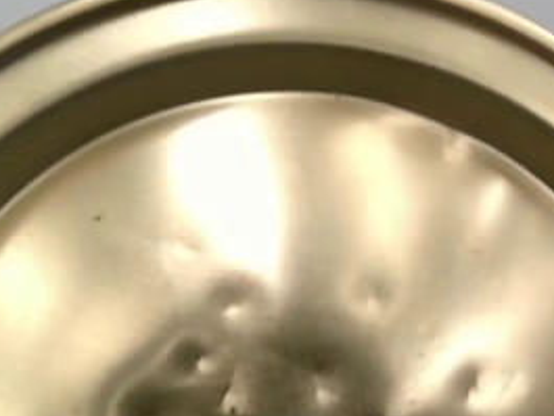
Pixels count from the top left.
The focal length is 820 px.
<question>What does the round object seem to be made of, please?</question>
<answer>It seems to be made of shiny metal.</answer>
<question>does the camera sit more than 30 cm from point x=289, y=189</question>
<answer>no</answer>
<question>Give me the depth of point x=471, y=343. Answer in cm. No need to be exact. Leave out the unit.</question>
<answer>16</answer>
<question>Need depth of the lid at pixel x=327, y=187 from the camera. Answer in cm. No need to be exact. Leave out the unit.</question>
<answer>17</answer>
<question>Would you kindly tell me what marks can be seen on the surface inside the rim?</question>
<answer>The surface has several small dents or dimples, mostly toward the bottom of the photo.</answer>
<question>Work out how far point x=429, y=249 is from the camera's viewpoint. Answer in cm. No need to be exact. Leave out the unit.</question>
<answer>17</answer>
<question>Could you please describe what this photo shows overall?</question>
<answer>The photo is a close-up of a round, shiny, gold-toned object with a raised rim curving across the top. Its broad inner surface reflects bright patches of light and some darker areas. Small areas of a plain greyish background show in the upper corners.</answer>
